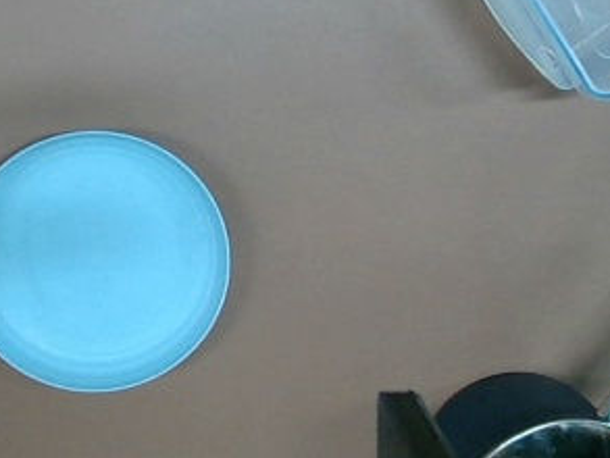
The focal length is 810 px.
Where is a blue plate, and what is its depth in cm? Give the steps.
Position in the image: (92, 238)
Endpoints: (94, 132), (94, 390)
Apparent size = 390 - 132 = 258 px
Real size ~ 20.0 cm
Distance from the camera = focal length * real size / apparent size = 810 * 20.0 / 258 = 62.8 cm
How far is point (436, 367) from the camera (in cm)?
64.8
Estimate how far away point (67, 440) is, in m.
0.637
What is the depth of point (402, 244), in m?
0.632
